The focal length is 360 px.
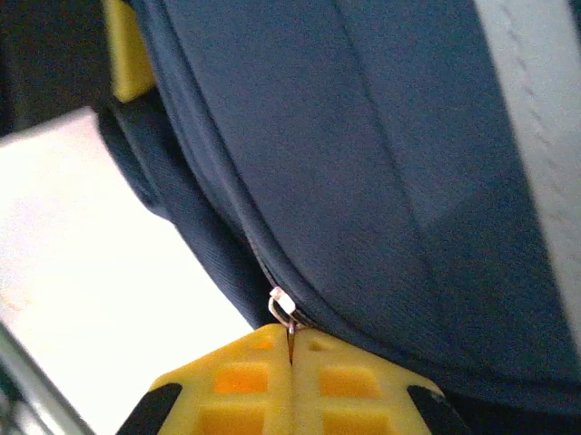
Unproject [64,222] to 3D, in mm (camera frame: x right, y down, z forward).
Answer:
(-152, 3, 240)

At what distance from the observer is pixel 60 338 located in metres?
0.255

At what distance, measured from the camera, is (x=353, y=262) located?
0.258ft

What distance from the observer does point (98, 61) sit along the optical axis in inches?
4.90

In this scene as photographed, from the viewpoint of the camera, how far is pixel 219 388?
6.8 cm

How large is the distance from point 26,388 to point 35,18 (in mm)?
295

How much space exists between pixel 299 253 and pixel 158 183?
0.064 meters

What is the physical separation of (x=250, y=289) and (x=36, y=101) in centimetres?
9.5

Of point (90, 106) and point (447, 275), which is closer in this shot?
point (447, 275)

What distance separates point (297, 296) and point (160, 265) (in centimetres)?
13.3

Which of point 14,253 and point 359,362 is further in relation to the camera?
point 14,253

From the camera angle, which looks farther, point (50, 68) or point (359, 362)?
point (50, 68)

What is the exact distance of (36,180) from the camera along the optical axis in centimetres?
25.2

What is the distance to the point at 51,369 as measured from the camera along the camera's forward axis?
0.865 feet

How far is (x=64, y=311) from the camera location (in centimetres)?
24.9

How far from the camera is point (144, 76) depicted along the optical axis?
13.6 cm

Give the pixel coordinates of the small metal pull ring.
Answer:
(283, 309)

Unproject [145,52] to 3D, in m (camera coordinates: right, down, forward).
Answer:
(-0.054, -0.062, 0.133)
